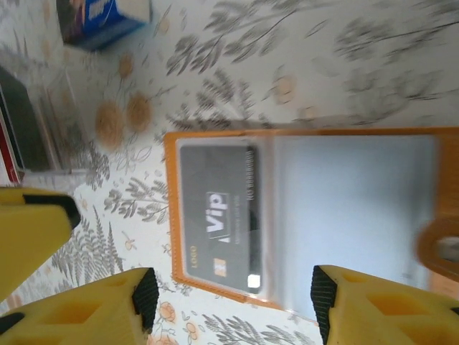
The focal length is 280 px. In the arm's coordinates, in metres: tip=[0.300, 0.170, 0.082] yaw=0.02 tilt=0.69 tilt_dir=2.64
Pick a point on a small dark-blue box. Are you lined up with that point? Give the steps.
Small dark-blue box: at (103, 18)
Going straight down, the gripper lands at: (302, 230)
Gap right in the image ≈ -0.125 m
Gap up in the image ≈ 0.126 m
Image right, in the arm's axes = (cos(yaw), sin(yaw)) = (cos(0.02), sin(0.02)) = (1.000, 0.020)
Image up, in the arm's axes = (-sin(yaw), cos(yaw)) = (-0.020, 1.000)
Move = gap right × image right + gap up × image up = -0.125 × (1.000, 0.020) + 0.126 × (-0.020, 1.000) = (-0.128, 0.123) m
Goal = tip + move = (0.300, 0.170) + (-0.128, 0.123) = (0.172, 0.293) m
Length of the move = √((-0.128)² + 0.123²) = 0.178 m
Lined up (within 0.02 m)? 0.178 ≥ 0.02, so no
